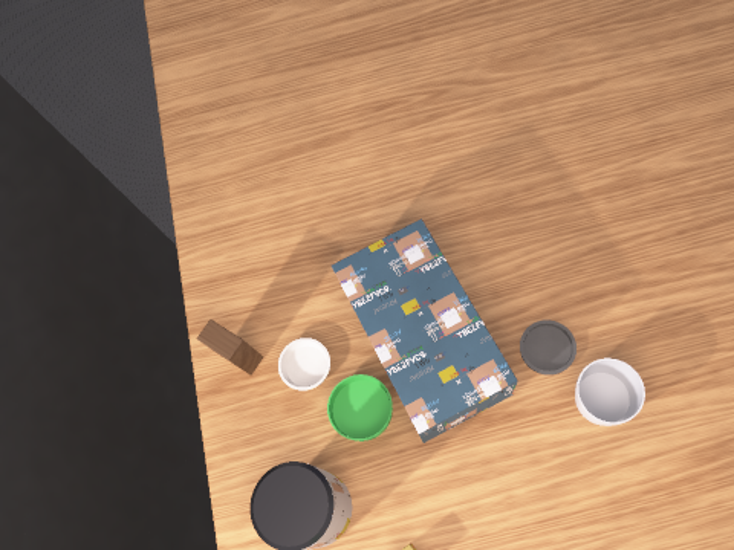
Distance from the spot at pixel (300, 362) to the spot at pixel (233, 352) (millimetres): 89 mm
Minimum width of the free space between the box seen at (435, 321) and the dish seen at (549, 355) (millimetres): 27 mm
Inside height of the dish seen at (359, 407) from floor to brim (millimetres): 15 mm
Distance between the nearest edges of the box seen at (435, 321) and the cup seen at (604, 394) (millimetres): 58 mm
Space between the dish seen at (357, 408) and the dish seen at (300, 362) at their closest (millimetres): 16 mm
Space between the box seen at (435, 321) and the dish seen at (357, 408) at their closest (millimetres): 7 mm
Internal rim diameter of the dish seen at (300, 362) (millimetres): 51 mm
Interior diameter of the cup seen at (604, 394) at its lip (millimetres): 60 mm
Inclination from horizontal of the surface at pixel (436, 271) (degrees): 0 degrees
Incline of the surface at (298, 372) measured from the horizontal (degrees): 1 degree
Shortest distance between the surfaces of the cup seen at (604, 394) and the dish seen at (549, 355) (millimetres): 16 mm
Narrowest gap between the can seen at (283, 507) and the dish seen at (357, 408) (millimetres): 37 mm
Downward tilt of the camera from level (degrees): 69 degrees
